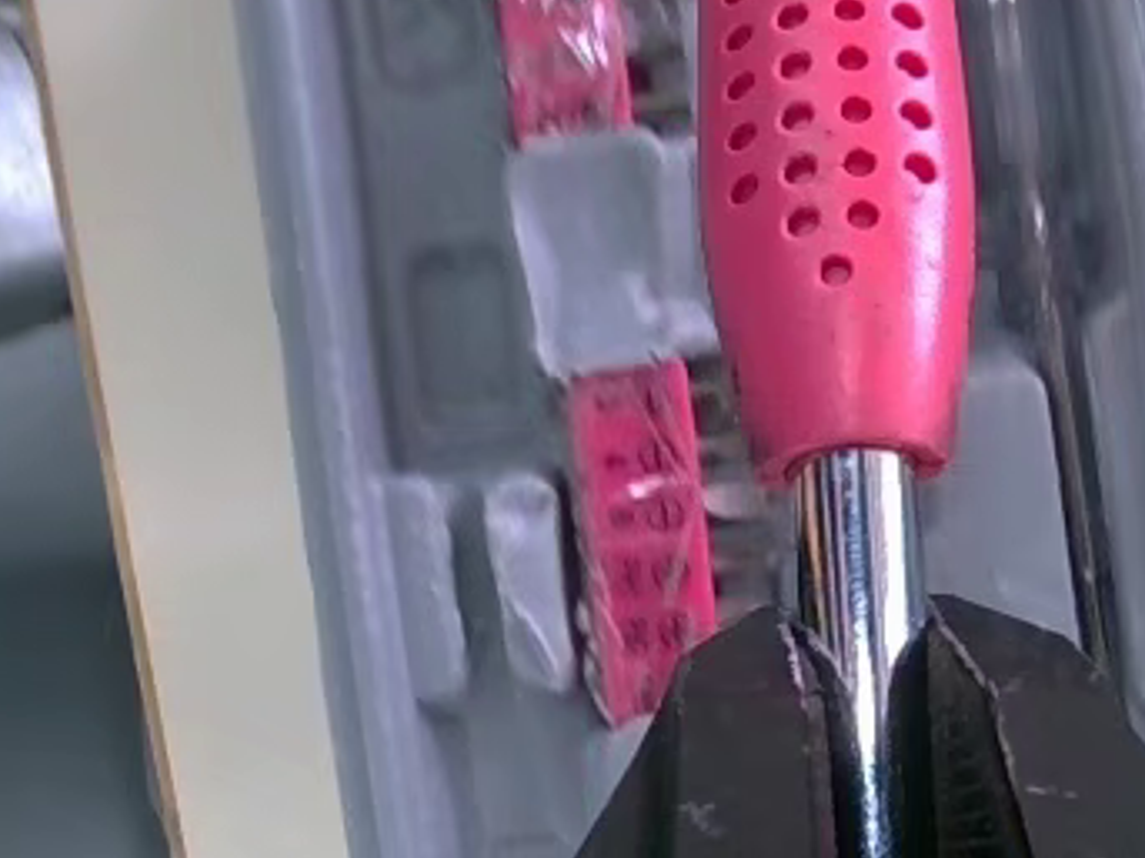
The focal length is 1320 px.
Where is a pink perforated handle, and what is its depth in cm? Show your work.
Location: (832, 151)
Opposite edges: (699, 109), (962, 101)
Size in the image = √((962 - 699)² + (109 - 101)²) = 263 px
True size ≈ 2.1 cm
Depth = focal length · true size / size in the image = 1320 · 2.1 / 263 = 10.5 cm
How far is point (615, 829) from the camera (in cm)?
7.1
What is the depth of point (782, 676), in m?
0.083
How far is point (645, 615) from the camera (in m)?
0.172
